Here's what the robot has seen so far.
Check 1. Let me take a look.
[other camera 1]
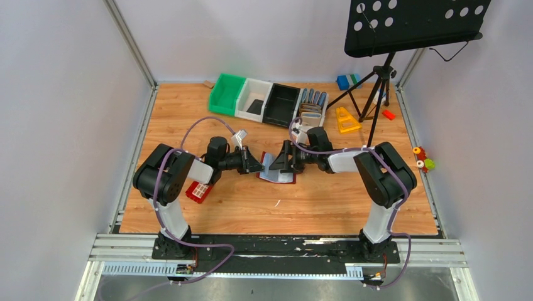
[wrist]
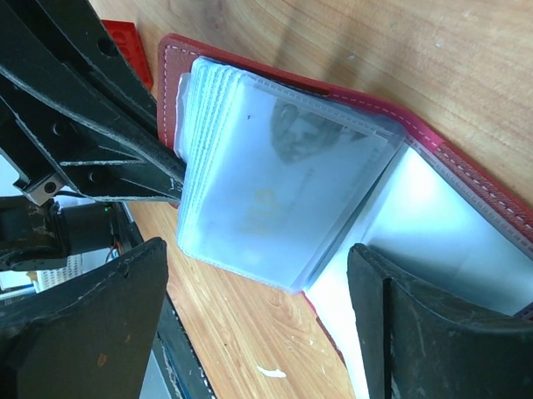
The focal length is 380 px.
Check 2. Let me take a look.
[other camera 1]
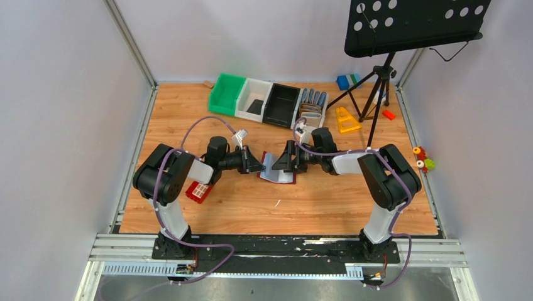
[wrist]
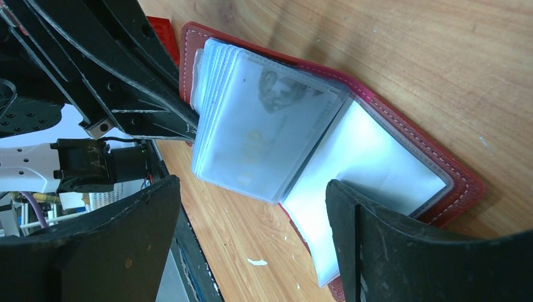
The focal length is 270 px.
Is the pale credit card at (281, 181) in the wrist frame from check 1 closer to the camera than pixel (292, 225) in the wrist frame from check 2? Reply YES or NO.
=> YES
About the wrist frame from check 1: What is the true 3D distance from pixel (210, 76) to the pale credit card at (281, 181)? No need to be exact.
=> 4 centimetres
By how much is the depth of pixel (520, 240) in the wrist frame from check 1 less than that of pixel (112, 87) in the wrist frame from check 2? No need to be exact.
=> 8 centimetres
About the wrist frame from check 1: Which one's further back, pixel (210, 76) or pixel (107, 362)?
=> pixel (210, 76)
